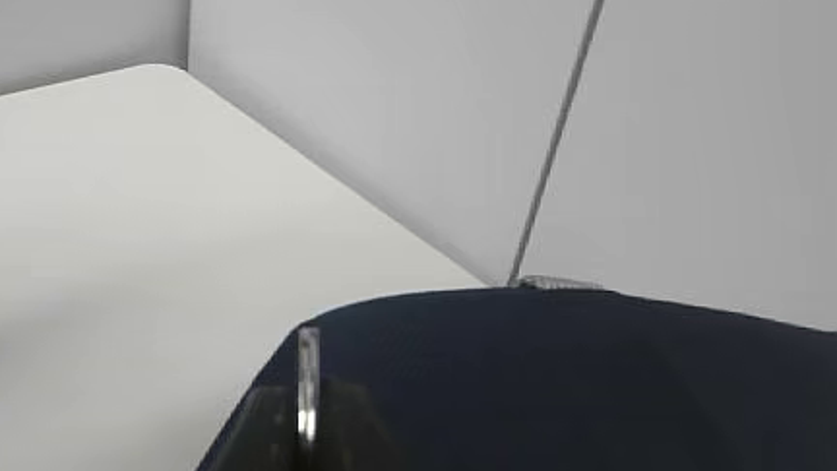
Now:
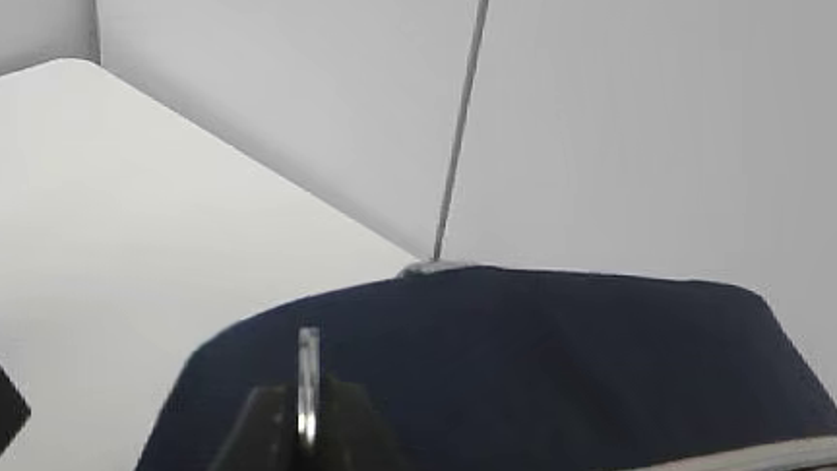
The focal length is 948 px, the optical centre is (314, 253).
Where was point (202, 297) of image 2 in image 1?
[272, 303]
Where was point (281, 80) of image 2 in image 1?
[367, 99]
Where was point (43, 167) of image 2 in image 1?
[125, 165]
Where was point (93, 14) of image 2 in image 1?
[185, 24]
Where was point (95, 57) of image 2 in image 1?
[184, 64]
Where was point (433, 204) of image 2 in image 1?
[510, 233]
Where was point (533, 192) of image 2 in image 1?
[616, 228]
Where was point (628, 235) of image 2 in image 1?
[713, 278]
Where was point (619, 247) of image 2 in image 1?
[701, 290]
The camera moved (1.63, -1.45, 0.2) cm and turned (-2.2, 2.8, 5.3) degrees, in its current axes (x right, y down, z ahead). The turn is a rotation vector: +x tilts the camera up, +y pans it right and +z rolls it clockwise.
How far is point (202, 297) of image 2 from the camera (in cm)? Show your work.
Match in image 1: (272, 303)
Lens distortion: small
With the camera's turn undone = (272, 303) rotated by (2.2, -2.8, -5.3) degrees = (229, 273)
Shift in x = 229 - 202 = 27 px
Pixels from centre = 229 - 314 = -85 px
Depth = (focal length * move right - pixels from centre * move ahead) / shift = (948 * 1.63 - (-85) * 0.2) / 27 = (1545.24 - (-17)) / 27 = 1562.24 / 27 = 57.9 cm
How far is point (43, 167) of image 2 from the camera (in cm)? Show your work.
Match in image 1: (125, 165)
Lens distortion: small
With the camera's turn undone = (125, 165) rotated by (2.2, -2.8, -5.3) degrees = (66, 147)
Shift in x = 66 - 43 = 23 px
Pixels from centre = 66 - 314 = -248 px
Depth = (focal length * move right - pixels from centre * move ahead) / shift = (948 * 1.63 - (-248) * 0.2) / 23 = (1545.24 - (-49.6)) / 23 = 1594.84 / 23 = 69.3 cm
